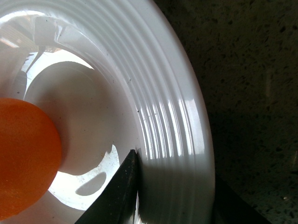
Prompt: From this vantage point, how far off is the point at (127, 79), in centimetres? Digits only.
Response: 7.9

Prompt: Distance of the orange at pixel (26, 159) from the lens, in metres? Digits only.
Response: 0.098

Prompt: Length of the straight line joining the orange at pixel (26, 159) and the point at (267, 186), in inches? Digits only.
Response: 4.9

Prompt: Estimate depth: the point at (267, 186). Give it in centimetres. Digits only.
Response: 9.1

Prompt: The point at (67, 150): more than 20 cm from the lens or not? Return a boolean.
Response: false

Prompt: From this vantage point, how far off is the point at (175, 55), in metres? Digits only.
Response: 0.063

